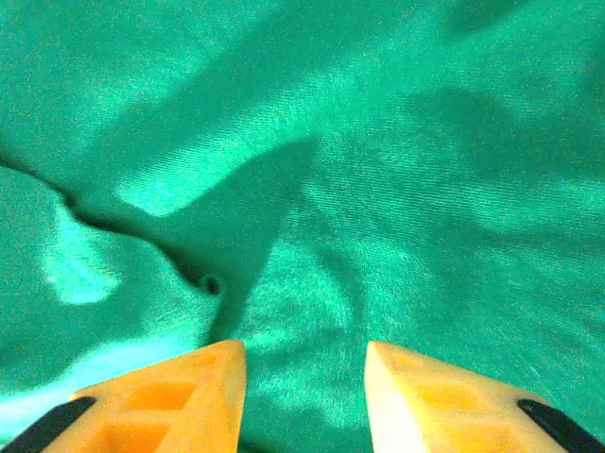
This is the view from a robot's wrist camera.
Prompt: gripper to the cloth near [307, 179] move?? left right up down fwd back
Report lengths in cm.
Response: Right 0.0 centimetres, up 3.2 centimetres, forward 4.5 centimetres

